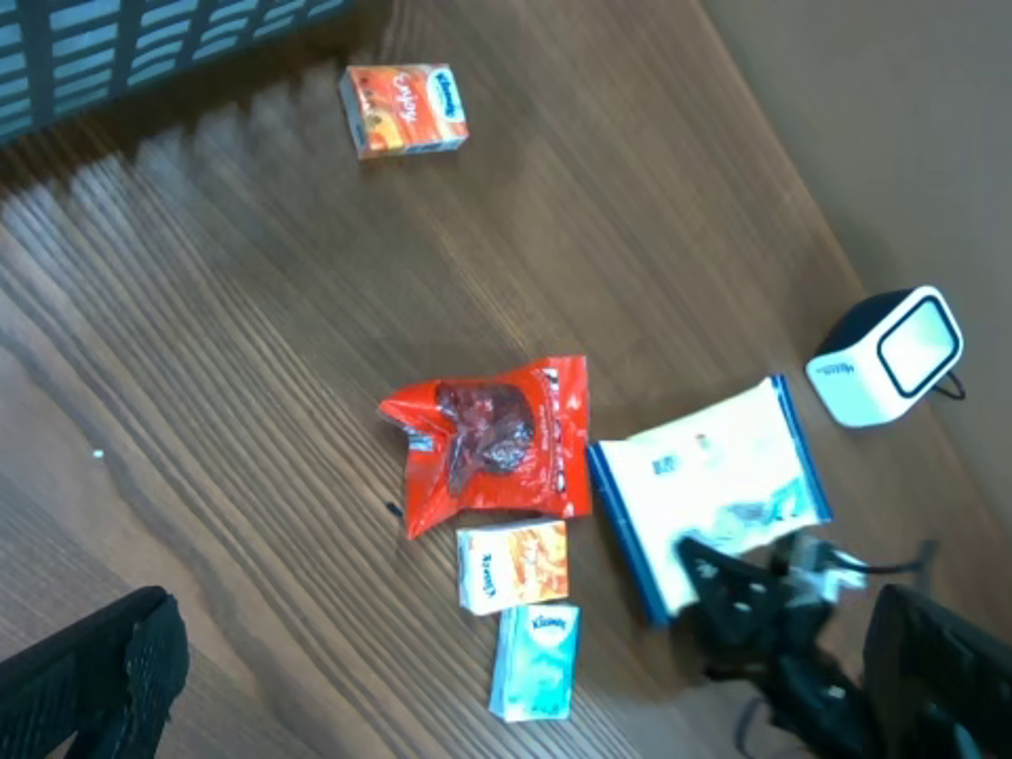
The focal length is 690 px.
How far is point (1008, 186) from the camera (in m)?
0.590
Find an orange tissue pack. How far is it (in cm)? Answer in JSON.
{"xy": [401, 98], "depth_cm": 43.6}
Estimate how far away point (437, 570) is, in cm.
44.6
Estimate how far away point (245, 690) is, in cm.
38.2
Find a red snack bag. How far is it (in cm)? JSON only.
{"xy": [494, 431], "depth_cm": 42.5}
